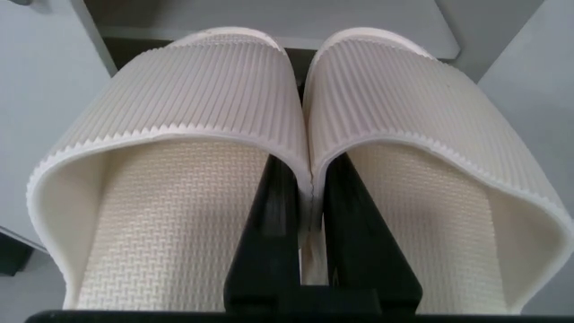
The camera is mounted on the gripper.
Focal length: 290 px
How far into the scene is the spot at [90, 62], counting from the camera? Answer in a sentence.
The camera is 0.220 m from the spot at [90, 62].
Please determine how far apart the spot at [42, 67] and the spot at [90, 62] are. Tell me briefly.
Somewhere around 0.040 m.
What's the length of the vector from the spot at [33, 59] to the spot at [54, 73]? Answer in a sentence.
I get 0.014 m.
For this image, determine the depth of the spot at [54, 73]. Tell me briefly.
0.228 m or so.
In this picture, how far from the camera is the spot at [42, 67]? Tell me briefly.
Somewhere near 0.224 m.
